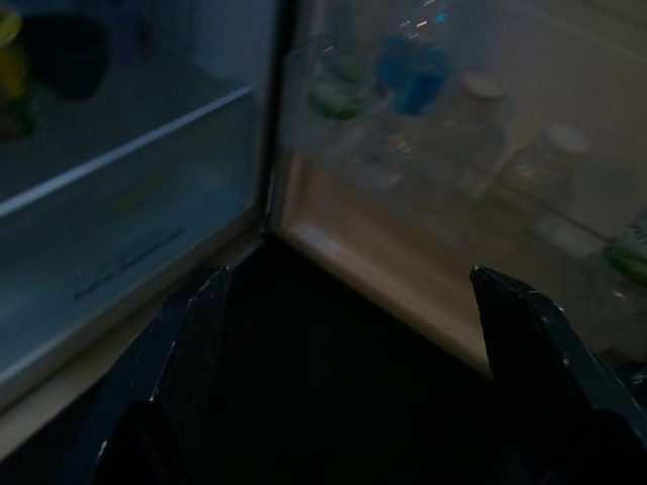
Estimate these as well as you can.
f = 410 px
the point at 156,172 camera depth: 503 mm
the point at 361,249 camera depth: 637 mm
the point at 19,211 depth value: 378 mm
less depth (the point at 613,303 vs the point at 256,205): the point at 613,303
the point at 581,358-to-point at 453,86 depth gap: 276 mm
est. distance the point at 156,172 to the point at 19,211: 157 mm
